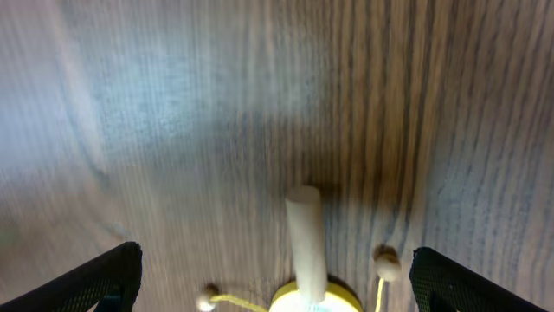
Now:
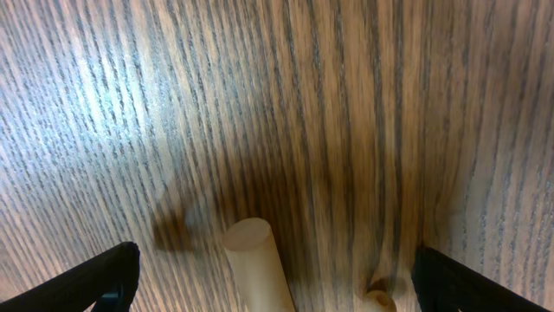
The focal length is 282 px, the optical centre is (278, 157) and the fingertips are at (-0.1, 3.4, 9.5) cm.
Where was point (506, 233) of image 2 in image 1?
[491, 223]
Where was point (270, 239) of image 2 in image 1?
[319, 200]
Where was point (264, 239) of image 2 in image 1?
[315, 200]
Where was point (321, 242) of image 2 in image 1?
[351, 212]
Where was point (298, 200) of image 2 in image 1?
[339, 178]
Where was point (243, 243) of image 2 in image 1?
[301, 199]
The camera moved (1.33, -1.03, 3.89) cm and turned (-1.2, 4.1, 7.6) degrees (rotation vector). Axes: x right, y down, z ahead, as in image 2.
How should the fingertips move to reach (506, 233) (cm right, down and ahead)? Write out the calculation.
Same point in image 1: (491, 223)
Lens distortion: small
Without the rotation = (491, 223) rotated by (1.2, -4.1, -7.6) degrees = (466, 188)
Parallax in y = 188 - 233 = -45 px
Pixels from centre = 188 - 157 = 31 px
Depth = (focal length × move down - pixels from centre × move ahead) / parallax = (282 × (-1.03) - 31 × 3.89) / (-45) = (-290.46 - 120.59) / (-45) = -411.05 / (-45) = 9.1 cm
Right of the camera = (x - centre x) × depth / focal length = (506 - 278) × 9.1 / 282 = 7.4 cm
Down from the camera = (y - centre y) × depth / focal length = (233 - 157) × 9.1 / 282 = 2.5 cm
Offset = (right, down, depth) - fingertips = (7.4, 2.5, 9.1) - (-0.1, 3.4, 9.5) = (7.5, -0.9, -0.4) cm
Between the fingers? no
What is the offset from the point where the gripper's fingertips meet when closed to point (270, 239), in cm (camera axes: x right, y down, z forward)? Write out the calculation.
Same point in image 1: (319, 200)
Lens distortion: small
Without the rotation = (319, 200) rotated by (1.2, -4.1, -7.6) degrees = (303, 189)
Parallax in y = 189 - 239 = -50 px
Pixels from centre = 189 - 157 = 32 px
Depth = (focal length × move down - pixels from centre × move ahead) / parallax = (282 × (-1.03) - 32 × 3.89) / (-50) = (-290.46 - 124.48) / (-50) = -414.94 / (-50) = 8.3 cm
Right of the camera = (x - centre x) × depth / focal length = (270 - 278) × 8.3 / 282 = -0.2 cm
Down from the camera = (y - centre y) × depth / focal length = (239 - 157) × 8.3 / 282 = 2.4 cm
Offset = (right, down, depth) - fingertips = (-0.2, 2.4, 8.3) - (-0.1, 3.4, 9.5) = (-0.1, -1.0, -1.2) cm
Between the fingers? maybe
